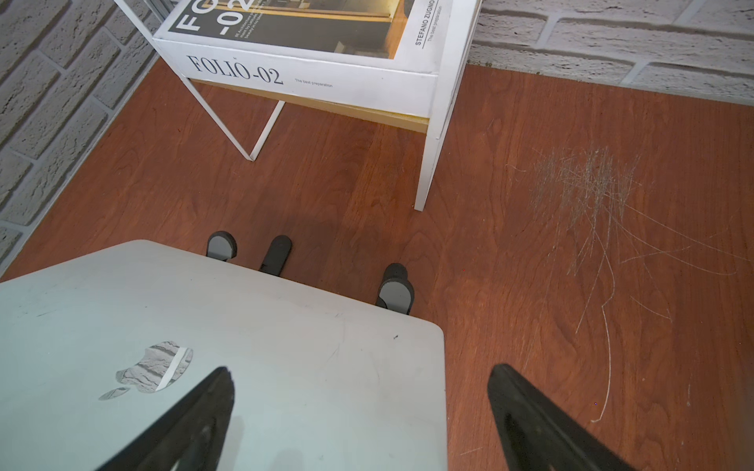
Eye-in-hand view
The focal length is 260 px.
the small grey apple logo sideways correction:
11.8 centimeters to the left
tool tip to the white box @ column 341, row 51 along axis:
19.7 centimeters
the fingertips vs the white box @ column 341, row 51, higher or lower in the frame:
lower
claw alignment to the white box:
2.2 centimeters to the left, 11.5 centimeters up
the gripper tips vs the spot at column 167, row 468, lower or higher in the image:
higher
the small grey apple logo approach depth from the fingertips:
3.7 centimeters
